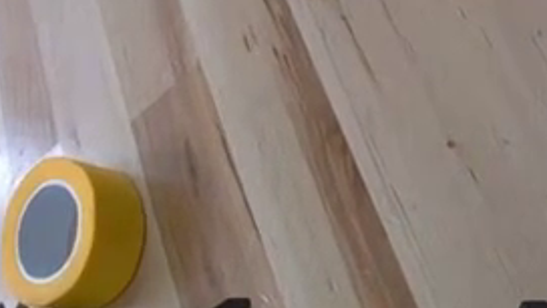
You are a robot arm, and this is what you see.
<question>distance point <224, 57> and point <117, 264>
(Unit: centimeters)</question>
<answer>Estimated: 9.2 centimeters.</answer>
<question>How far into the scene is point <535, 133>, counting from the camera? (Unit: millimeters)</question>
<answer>About 181 millimeters from the camera.</answer>
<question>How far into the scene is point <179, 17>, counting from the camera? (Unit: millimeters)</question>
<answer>It's 287 millimeters away.</answer>
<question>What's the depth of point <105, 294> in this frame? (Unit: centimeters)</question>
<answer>The camera is 26.3 centimeters from point <105, 294>.</answer>
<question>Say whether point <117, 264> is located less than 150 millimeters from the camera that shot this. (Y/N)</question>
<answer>N</answer>
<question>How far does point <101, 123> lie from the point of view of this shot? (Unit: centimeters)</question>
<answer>30.3 centimeters, roughly.</answer>
